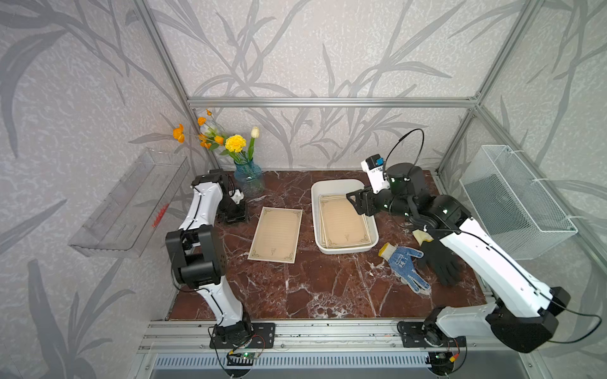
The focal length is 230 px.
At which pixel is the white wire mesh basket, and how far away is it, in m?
(534, 227), 0.597 m
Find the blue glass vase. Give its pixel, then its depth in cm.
(249, 177), 104.5 cm
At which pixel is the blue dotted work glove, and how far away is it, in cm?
(400, 259), 91.6 cm
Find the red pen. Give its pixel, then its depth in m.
(159, 217), 0.667 m
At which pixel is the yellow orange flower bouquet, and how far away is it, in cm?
(211, 135), 102.0 cm
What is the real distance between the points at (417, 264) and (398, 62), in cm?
77.4
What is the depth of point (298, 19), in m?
0.77
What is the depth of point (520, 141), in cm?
79.0
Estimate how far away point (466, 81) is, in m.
0.92
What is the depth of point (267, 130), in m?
1.09
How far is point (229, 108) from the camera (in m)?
1.00
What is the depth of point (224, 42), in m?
0.81
